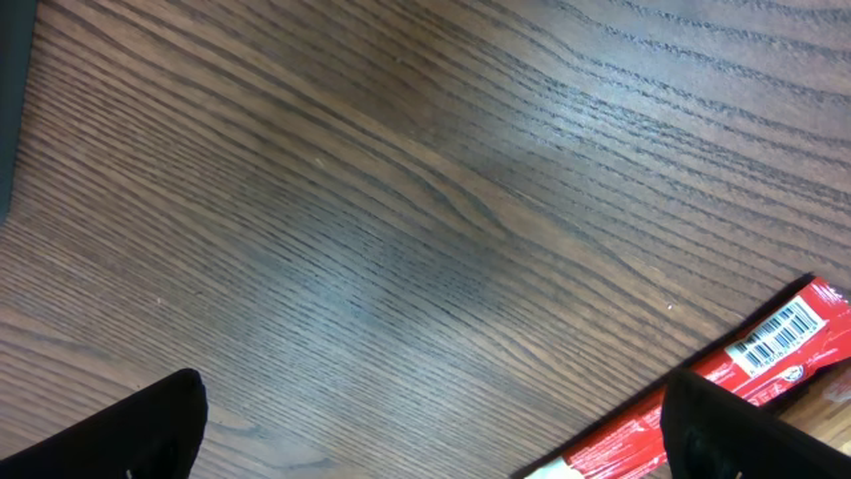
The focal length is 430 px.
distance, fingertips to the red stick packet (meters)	0.158
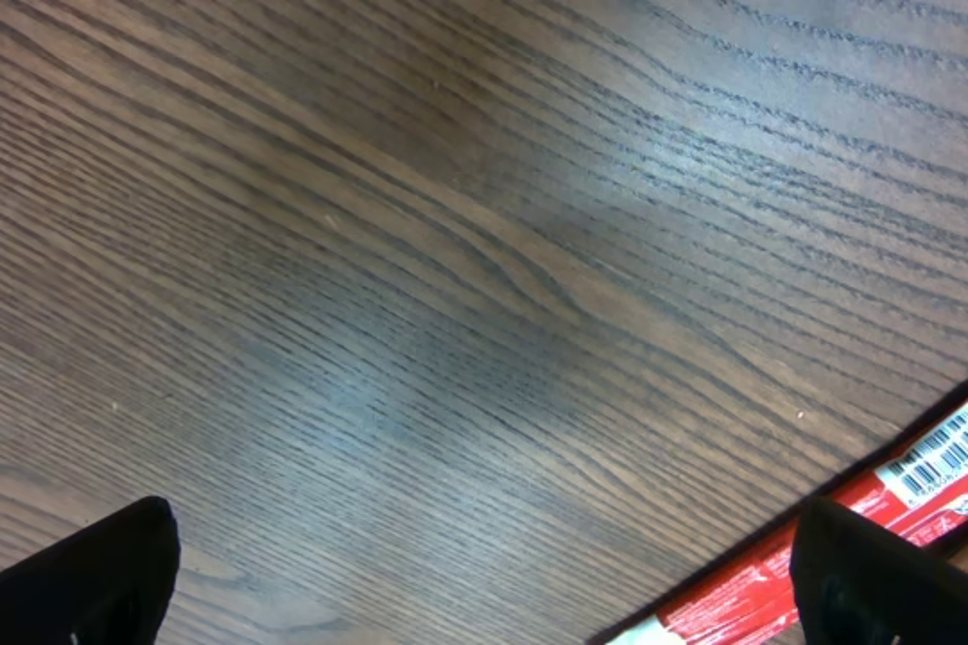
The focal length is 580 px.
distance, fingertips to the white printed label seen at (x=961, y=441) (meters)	0.155
